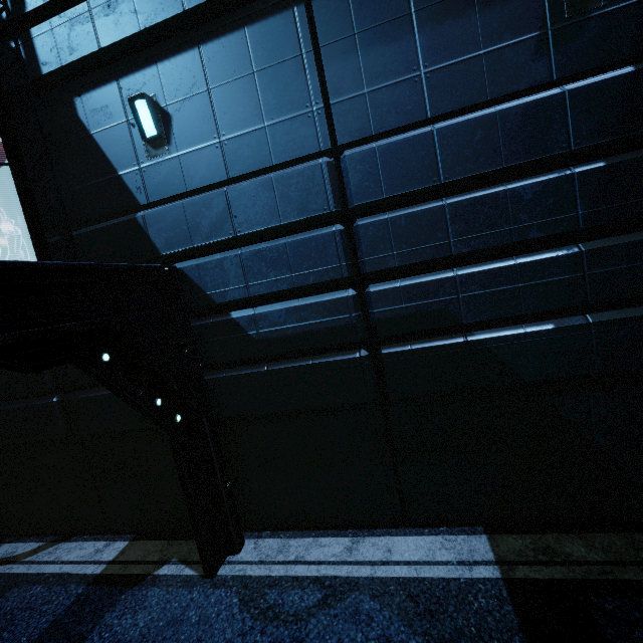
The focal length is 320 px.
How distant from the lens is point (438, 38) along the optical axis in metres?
4.17

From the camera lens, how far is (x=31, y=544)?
22.6 ft

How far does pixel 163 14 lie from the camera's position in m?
4.63

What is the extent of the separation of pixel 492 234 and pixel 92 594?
8242mm

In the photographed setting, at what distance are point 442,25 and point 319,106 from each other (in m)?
1.80

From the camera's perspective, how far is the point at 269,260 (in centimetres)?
486

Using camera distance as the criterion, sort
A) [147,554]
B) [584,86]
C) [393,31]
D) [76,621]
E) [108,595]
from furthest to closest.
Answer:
[147,554] → [108,595] → [76,621] → [393,31] → [584,86]

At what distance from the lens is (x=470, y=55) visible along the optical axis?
4125 millimetres

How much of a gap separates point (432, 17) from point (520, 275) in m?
3.53

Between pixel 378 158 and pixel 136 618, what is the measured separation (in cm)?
737

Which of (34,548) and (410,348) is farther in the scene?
(34,548)

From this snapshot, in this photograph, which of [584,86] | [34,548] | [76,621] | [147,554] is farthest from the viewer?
[34,548]

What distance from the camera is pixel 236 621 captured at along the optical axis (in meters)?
4.32

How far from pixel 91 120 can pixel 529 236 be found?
696 centimetres

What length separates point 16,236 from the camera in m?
6.00

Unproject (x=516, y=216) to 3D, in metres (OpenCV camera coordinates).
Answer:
(2.49, -1.34, 4.10)

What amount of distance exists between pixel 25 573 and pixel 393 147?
385 inches

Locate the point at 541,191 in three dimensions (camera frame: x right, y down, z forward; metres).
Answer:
(2.74, -1.62, 4.01)

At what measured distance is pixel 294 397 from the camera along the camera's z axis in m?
5.11

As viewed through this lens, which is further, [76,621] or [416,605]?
[76,621]

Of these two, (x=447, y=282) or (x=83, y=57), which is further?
(x=83, y=57)

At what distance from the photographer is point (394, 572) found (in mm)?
4566

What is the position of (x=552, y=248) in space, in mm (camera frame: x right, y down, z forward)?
(3056, -966, 4262)
